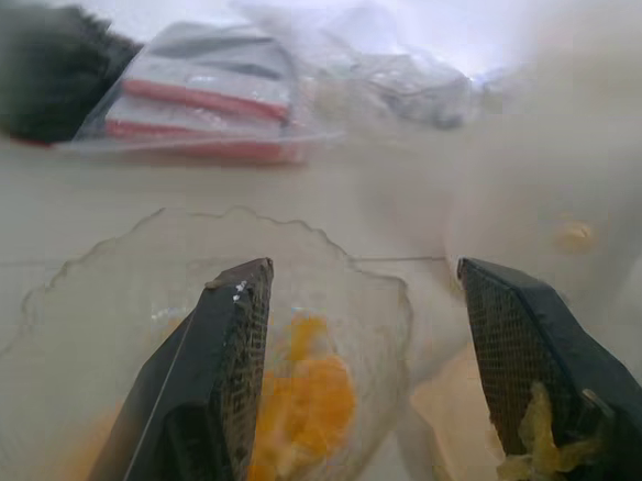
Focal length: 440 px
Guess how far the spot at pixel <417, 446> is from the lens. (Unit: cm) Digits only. 22.5
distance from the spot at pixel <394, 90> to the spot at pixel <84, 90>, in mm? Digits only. 347
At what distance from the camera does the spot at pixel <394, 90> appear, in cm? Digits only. 54.5
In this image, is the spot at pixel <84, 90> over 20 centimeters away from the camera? yes
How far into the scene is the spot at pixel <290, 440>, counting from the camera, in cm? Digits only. 19.7
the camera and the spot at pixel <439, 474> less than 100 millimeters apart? no
